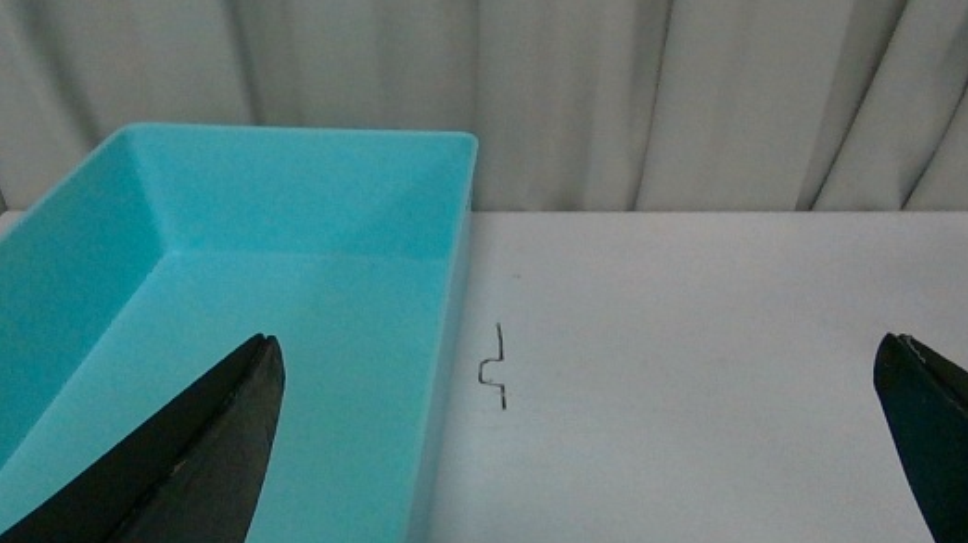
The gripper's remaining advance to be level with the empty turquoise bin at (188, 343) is 27.3 cm.
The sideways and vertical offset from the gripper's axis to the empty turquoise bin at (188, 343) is 20.5 cm to the left and 24.8 cm down.
